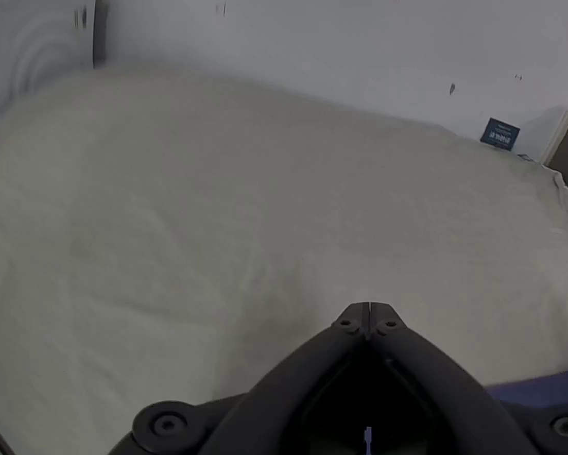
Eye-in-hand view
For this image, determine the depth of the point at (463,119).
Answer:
985 mm.
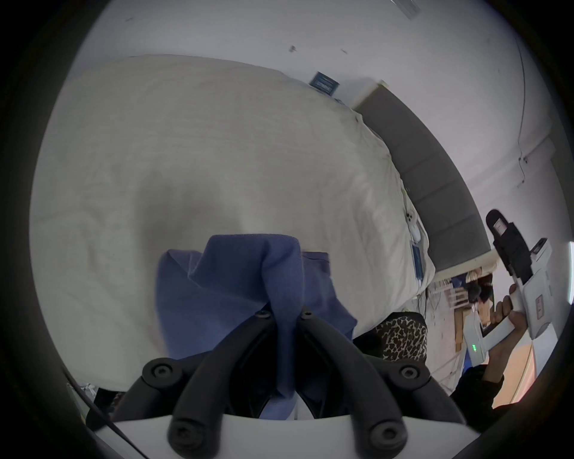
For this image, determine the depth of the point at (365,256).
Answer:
389 mm.
